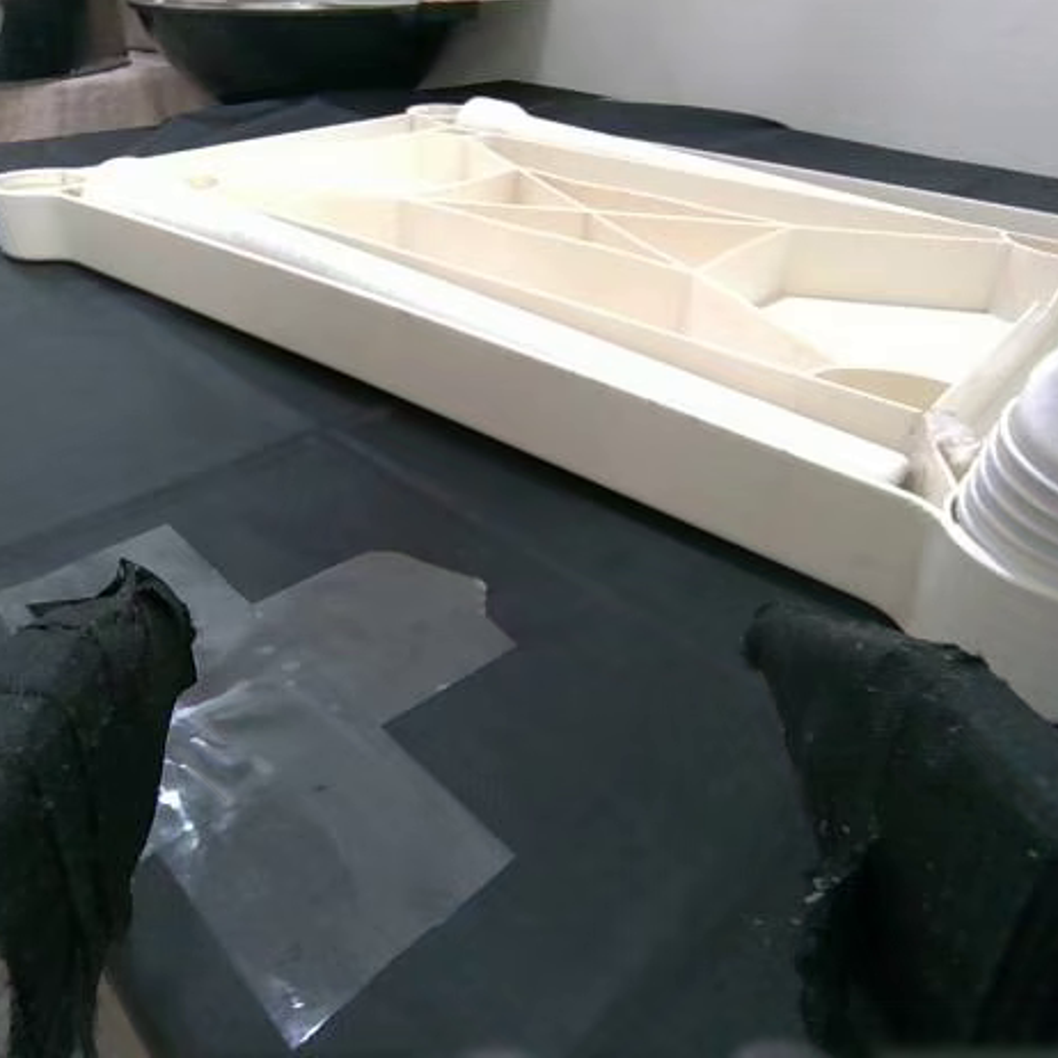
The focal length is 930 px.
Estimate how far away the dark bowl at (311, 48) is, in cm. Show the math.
Physical span ≈ 26.5 cm
Edges: (161, 48), (443, 48)
Span in the image = 443 - 161 = 282 px
Depth = focal length × physical span / span in the image = 930 × 26.5 / 282 = 87.4 cm
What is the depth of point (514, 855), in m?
0.178
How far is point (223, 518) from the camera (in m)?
0.277
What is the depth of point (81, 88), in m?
0.986
